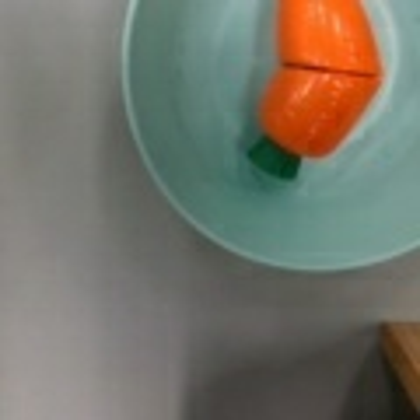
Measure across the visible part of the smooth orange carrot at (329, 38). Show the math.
Real size ≈ 3.0 cm
Edges: (278, 38), (372, 38)
Size in pixels = 372 - 278 = 94 px
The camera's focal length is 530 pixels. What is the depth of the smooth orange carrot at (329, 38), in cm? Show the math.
Distance from the camera = focal length × real size / size in pixels = 530 × 3.0 / 94 = 16.9 cm
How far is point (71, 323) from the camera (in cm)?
24.2
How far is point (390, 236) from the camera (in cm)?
18.7
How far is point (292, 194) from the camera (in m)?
0.213
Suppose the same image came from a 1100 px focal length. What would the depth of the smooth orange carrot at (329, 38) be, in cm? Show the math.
Distance from the camera = focal length × real size / size in pixels = 1100 × 3.0 / 94 = 35.1 cm
